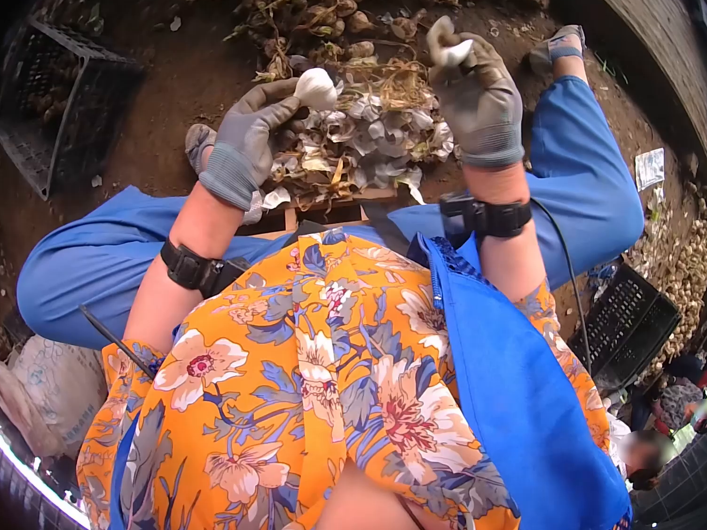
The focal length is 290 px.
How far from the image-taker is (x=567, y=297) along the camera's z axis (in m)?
0.785

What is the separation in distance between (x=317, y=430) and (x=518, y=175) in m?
0.286

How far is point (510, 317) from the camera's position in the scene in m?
0.159

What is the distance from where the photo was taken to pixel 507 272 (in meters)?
0.277

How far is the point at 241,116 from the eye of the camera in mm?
243

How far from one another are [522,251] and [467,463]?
0.235 metres

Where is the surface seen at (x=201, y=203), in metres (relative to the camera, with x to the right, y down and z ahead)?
(-0.147, -0.058, 0.246)

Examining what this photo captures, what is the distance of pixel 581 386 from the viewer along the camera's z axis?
16.8 cm

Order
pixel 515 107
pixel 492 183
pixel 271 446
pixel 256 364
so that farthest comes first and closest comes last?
1. pixel 492 183
2. pixel 515 107
3. pixel 256 364
4. pixel 271 446

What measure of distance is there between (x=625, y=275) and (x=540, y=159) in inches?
29.85

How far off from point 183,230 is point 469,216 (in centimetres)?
28.8

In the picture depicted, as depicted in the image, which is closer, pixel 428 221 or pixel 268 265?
pixel 268 265

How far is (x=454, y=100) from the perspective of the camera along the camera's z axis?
0.250m

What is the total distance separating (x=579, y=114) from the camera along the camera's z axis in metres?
0.336

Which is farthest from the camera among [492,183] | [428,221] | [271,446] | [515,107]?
[428,221]

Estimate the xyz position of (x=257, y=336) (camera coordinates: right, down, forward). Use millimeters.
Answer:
(-55, 40, 153)

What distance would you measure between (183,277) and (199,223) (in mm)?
55

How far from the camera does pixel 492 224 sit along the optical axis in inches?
10.83

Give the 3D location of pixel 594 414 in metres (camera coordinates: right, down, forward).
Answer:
(0.182, 0.118, 0.141)

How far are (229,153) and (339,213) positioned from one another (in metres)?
0.342

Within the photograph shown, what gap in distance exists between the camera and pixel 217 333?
0.476 ft

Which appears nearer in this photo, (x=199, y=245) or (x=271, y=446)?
(x=271, y=446)
